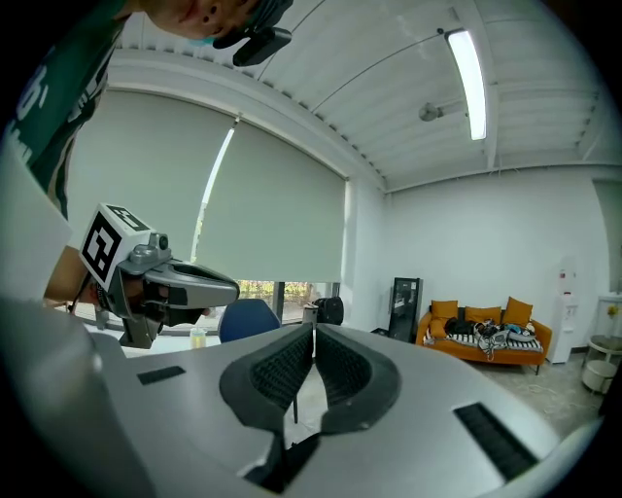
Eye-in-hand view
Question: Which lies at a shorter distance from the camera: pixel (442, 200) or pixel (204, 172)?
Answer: pixel (204, 172)

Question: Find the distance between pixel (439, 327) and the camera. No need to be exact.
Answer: 1.5 meters

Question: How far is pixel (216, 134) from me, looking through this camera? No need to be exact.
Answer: 1.2 meters

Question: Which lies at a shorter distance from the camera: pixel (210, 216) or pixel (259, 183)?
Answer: pixel (210, 216)

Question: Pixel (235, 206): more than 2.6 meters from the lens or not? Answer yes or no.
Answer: no

